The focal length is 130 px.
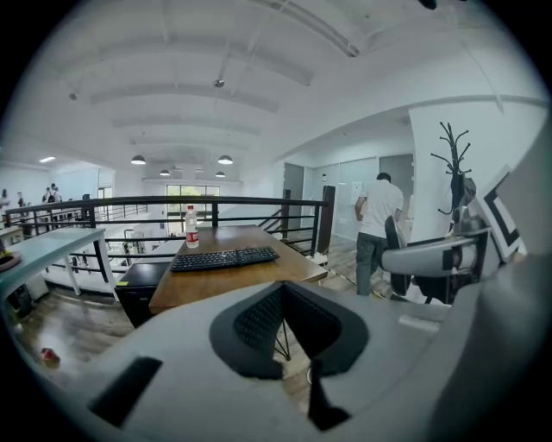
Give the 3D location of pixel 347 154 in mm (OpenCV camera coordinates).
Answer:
(2040, -1960, 3369)

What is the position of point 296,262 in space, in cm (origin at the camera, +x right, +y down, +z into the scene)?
(8.0, 19.0, 56.8)

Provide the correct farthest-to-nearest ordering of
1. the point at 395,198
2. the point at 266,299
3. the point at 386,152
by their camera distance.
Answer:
the point at 386,152
the point at 395,198
the point at 266,299

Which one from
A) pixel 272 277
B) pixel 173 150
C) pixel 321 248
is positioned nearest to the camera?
pixel 272 277

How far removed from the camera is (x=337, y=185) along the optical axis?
12.691 feet

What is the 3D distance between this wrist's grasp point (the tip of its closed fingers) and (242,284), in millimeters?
337

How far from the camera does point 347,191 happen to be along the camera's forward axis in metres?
3.615

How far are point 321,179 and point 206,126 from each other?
4317 mm

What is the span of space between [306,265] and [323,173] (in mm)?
4407

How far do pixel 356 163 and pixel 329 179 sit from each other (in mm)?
1028

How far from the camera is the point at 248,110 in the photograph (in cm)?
304.2

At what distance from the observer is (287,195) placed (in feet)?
10.160

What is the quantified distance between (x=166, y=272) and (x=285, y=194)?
113.83 inches

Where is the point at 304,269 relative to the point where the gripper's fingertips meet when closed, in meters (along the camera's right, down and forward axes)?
(0.095, 0.148, 0.392)

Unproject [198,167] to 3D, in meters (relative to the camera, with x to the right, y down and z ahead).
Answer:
(-3.877, -2.582, 5.516)

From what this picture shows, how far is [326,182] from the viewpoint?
4.218 meters

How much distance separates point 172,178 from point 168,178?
0.236 metres

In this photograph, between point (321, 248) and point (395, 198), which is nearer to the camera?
point (395, 198)

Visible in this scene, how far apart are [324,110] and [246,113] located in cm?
255.7

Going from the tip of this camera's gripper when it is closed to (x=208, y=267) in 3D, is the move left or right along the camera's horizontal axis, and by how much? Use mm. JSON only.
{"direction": "left", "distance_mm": 268}

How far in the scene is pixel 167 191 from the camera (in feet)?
17.981

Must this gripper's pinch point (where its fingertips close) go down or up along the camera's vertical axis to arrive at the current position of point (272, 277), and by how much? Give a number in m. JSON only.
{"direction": "down", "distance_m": 0.151}

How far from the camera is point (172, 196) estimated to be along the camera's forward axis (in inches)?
39.47

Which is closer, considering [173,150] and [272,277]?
[272,277]

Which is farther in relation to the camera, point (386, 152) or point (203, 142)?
point (203, 142)

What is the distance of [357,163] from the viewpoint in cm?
322.4

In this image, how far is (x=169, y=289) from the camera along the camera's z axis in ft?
0.967
